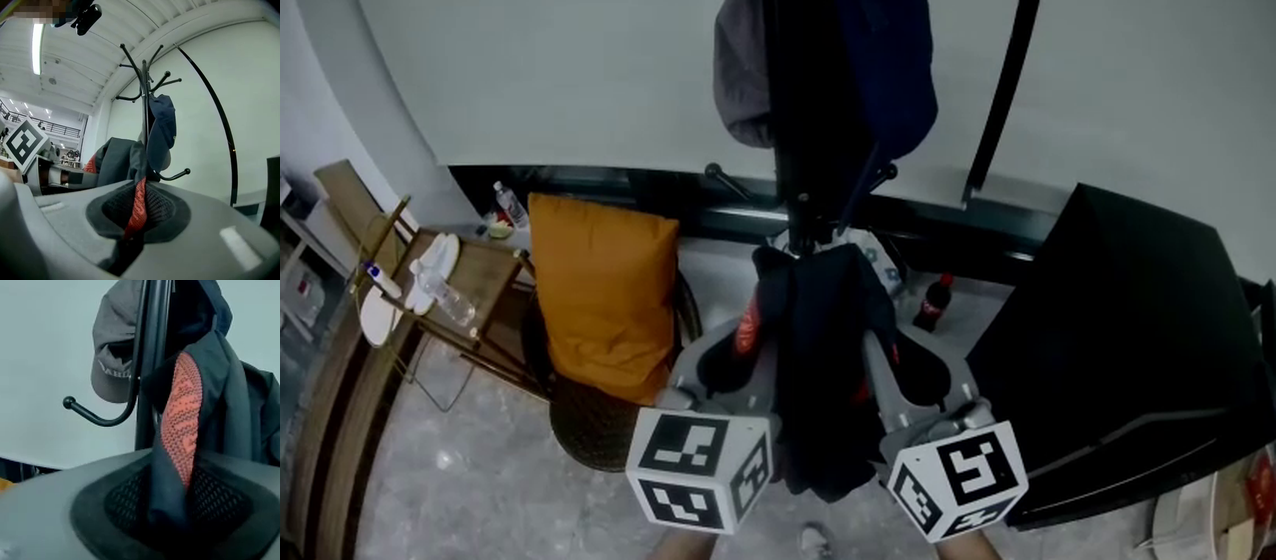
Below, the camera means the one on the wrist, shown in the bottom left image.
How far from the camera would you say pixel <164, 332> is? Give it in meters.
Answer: 0.198 m
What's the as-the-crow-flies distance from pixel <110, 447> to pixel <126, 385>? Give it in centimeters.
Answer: 37.7 cm
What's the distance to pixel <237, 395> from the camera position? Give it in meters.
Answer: 0.098 m
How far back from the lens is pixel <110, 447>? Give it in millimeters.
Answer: 632 mm
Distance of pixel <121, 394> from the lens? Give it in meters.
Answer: 0.328 m
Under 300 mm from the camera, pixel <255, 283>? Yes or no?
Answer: No
